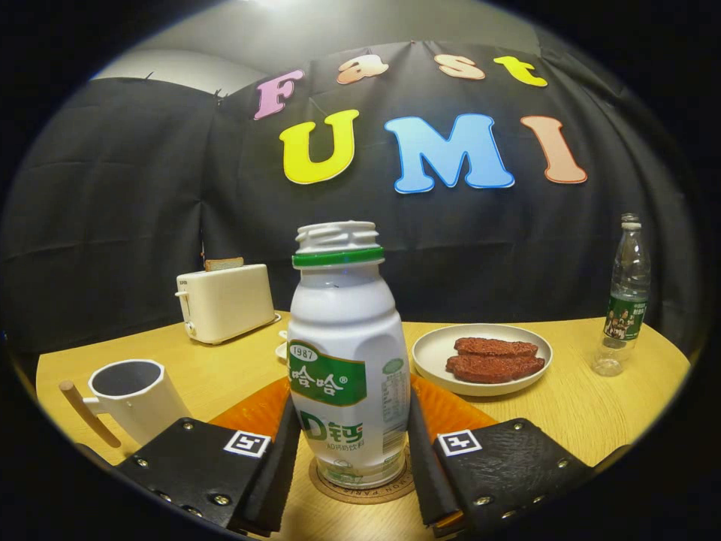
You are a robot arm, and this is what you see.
1. Tell me how far into the scene the surface at (183, 346) sits, measured from the camera. Measure in cm.
Roughly 45.0 cm
2. distance from camera to the surface at (397, 338)? Measure in cm.
Roughly 9.6 cm
3. The surface at (424, 389) and the surface at (380, 380): which one is nearer to the camera?
The surface at (380, 380)
4. Which sits closer to the camera, the surface at (396, 266) or the surface at (484, 402), in this frame?
The surface at (484, 402)
